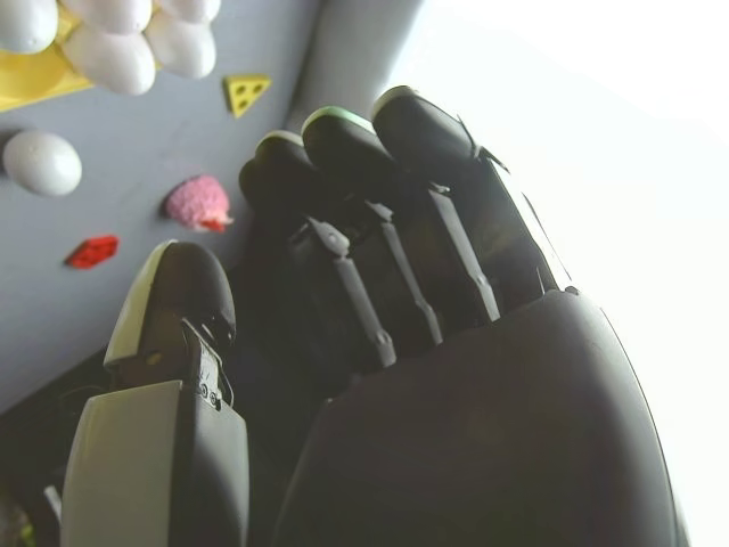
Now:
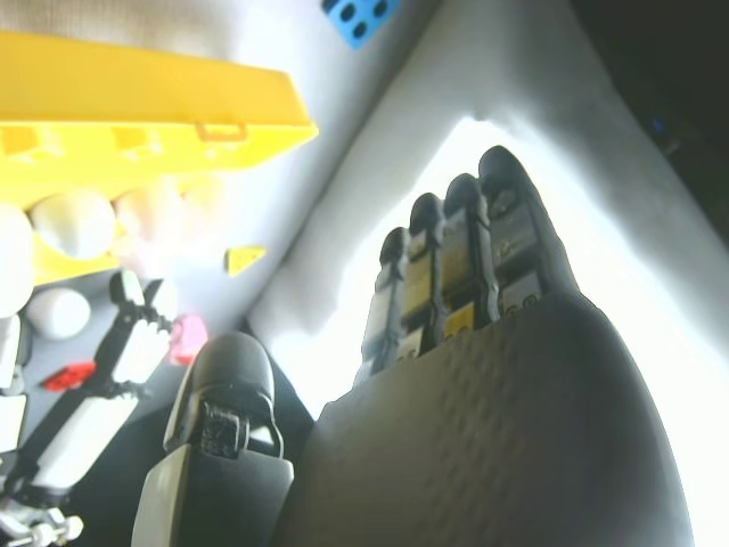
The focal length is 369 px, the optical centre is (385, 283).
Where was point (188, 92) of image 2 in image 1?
out of view
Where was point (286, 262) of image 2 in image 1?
[298, 100]
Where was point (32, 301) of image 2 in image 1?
[8, 148]
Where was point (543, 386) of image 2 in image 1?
on the gripper
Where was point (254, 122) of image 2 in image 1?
out of view
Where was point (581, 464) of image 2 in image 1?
on the gripper
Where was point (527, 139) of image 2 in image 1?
out of view
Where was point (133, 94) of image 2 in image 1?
out of view
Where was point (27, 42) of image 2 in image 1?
out of view
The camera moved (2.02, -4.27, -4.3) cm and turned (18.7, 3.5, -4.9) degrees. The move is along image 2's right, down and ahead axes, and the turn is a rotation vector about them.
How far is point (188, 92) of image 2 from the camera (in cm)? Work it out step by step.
Same point in image 1: out of view, so can't triangulate
Estimated depth ≈ 15.9 cm
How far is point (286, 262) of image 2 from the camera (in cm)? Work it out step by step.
Same point in image 1: (298, 100)
Lens distortion: small
Without the rotation = (298, 100) rotated by (-18.7, -3.5, 4.9) degrees = (293, 225)
Disparity in y = 225 - 262 = -37 px
Pixels from centre = 225 - 283 = -58 px
Depth = (focal length · move down - pixels from centre · move ahead) / disparity = (369 · (-4.27) - (-58) · (-4.3)) / (-37) = (-1575.63 - 249.4) / (-37) = -1825.03 / (-37) = 49.3 cm
